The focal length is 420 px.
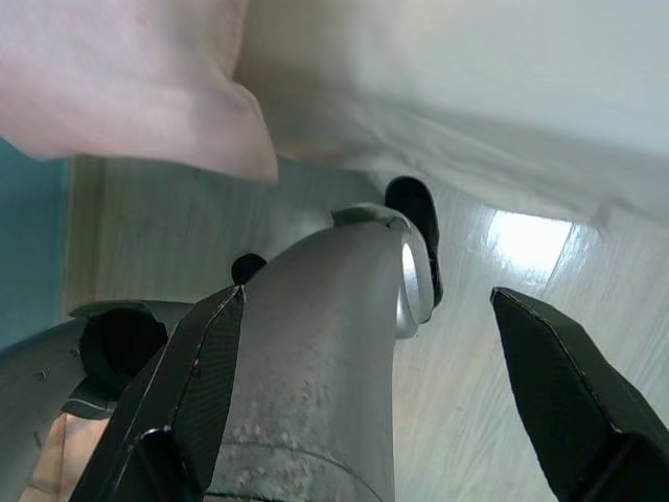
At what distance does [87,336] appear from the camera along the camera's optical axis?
1.213 ft

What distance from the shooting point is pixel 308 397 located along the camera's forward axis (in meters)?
0.12

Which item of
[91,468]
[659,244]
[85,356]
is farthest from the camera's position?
[659,244]

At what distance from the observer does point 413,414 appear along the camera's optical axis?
2.264 feet

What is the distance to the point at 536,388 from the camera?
88 millimetres

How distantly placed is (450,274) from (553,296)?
0.480ft

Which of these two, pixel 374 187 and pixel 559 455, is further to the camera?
pixel 374 187

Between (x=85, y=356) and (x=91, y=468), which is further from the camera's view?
(x=85, y=356)

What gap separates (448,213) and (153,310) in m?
0.41

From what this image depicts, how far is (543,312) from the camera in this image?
9.3 centimetres

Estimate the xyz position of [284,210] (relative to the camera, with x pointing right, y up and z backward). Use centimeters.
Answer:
(-7.9, 5.6, -66.6)

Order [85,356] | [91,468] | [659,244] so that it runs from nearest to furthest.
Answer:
[91,468] → [85,356] → [659,244]

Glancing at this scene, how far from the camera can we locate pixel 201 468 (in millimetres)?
75

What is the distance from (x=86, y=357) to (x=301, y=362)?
12.45 inches

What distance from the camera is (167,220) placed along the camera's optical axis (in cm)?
72.0

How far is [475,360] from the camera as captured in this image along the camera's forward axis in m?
0.65

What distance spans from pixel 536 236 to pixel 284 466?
0.57m

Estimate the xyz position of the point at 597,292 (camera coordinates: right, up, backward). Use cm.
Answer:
(36.6, -6.4, -58.7)

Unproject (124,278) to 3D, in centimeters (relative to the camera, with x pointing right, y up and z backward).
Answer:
(-37.9, -5.8, -76.2)

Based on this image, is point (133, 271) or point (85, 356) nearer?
point (85, 356)

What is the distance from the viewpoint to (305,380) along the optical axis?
0.13 metres

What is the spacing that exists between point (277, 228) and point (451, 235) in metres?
0.27
